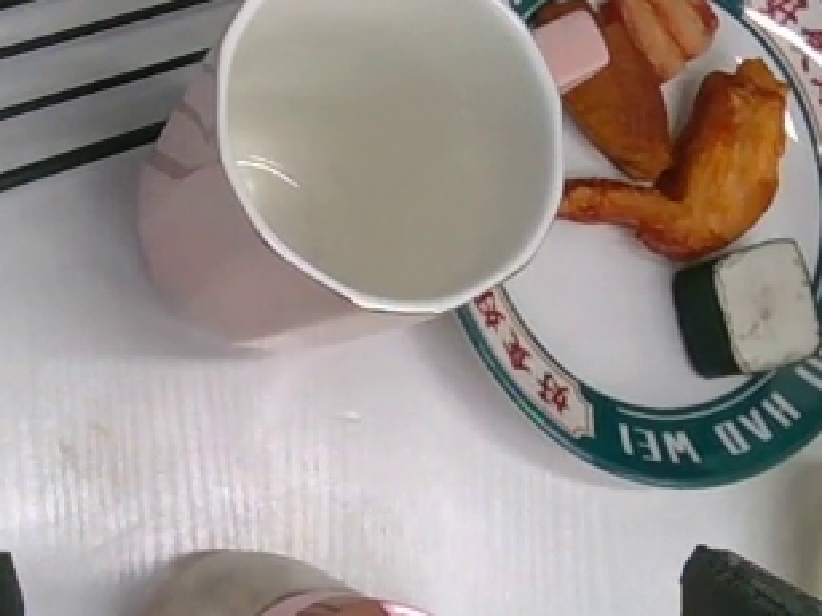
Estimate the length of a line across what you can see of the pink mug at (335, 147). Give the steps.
Actual size ≈ 8.4 cm
Edge pixels: (189, 87), (546, 235)
Size in pixels = √((546 − 189)² + (235 − 87)²) = 386 px
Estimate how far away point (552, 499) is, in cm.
38.9
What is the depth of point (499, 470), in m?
0.382
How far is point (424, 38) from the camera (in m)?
0.275
